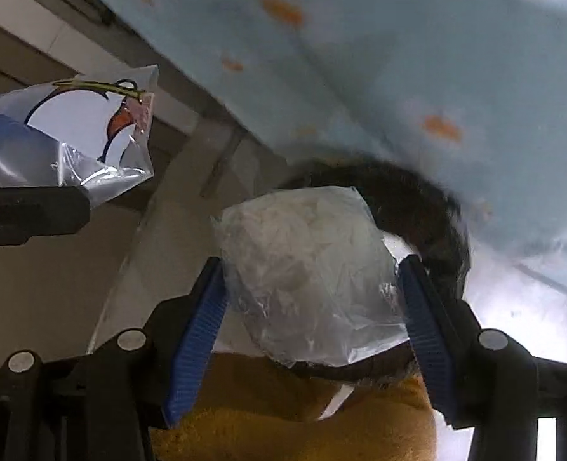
<question>Could you estimate how far point 180,218 is from the camera in m? Leave out the unit.</question>
<answer>1.131</answer>
<question>From point 180,218, how far is point 214,90 in m? Leave out the unit.</question>
<answer>0.797</answer>
<question>Of the two, point 565,73 and point 131,167, which one is farther back?</question>
<answer>point 131,167</answer>
<question>Depth ordering question: point 214,90 in front of point 317,335 relative to the camera? (yes/no)</question>
<answer>No.</answer>
<question>Say how far point 565,73 is from point 317,335. Report lengths in m. Leave out the unit.</question>
<answer>0.096</answer>
<question>Where along the depth axis is point 154,369, counting from the camera in m? Leave out the unit.</question>
<answer>0.077</answer>
